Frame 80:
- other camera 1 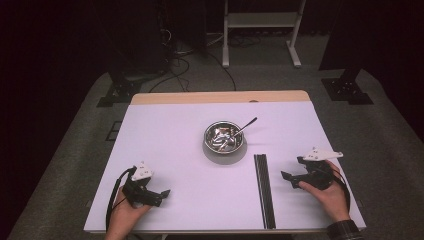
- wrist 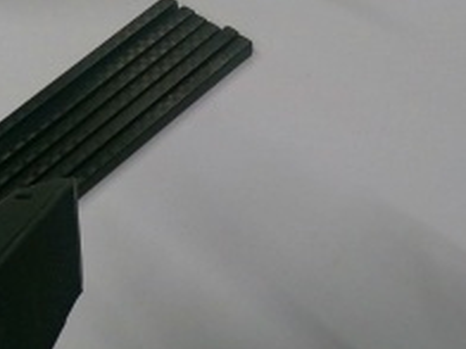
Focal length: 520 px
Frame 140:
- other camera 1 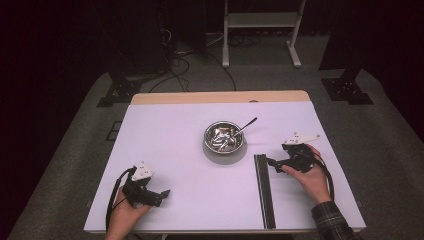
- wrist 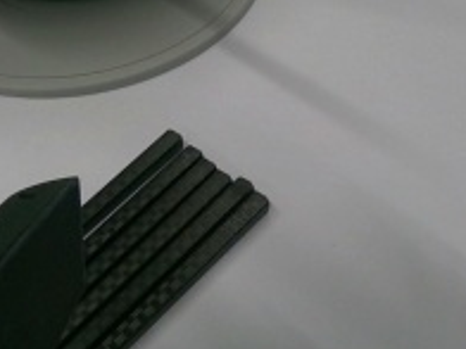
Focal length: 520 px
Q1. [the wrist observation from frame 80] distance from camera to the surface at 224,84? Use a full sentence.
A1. The surface at 224,84 appears at a camera distance of 175 mm.

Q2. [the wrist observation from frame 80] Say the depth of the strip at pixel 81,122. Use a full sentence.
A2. The strip at pixel 81,122 is at a depth of 162 mm.

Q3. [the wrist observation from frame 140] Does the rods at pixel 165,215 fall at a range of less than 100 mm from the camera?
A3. no

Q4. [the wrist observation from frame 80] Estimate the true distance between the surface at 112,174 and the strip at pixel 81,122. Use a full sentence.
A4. The actual distance between the surface at 112,174 and the strip at pixel 81,122 is close to 21 mm.

